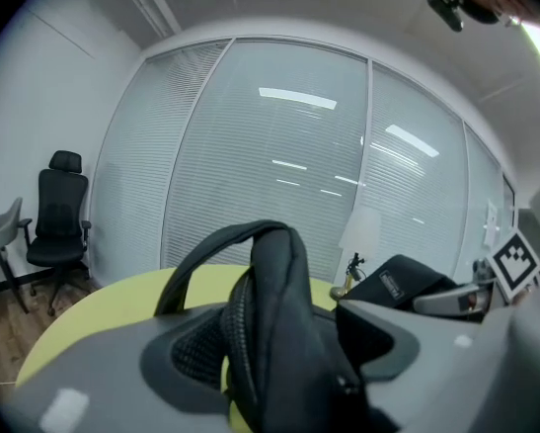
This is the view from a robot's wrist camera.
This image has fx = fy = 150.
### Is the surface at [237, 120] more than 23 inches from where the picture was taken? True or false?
True.

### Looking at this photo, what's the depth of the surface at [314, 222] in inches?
The depth of the surface at [314, 222] is 30.5 inches.

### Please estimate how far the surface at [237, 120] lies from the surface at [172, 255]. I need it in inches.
The distance of the surface at [237, 120] from the surface at [172, 255] is about 36.6 inches.

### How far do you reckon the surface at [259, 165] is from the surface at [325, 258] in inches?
From the surface at [259, 165] to the surface at [325, 258] it is 24.8 inches.

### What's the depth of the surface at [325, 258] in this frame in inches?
Along the camera's viewing axis, the surface at [325, 258] is 29.9 inches out.

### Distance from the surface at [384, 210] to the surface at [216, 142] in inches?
The vector from the surface at [216, 142] to the surface at [384, 210] has a length of 42.1 inches.

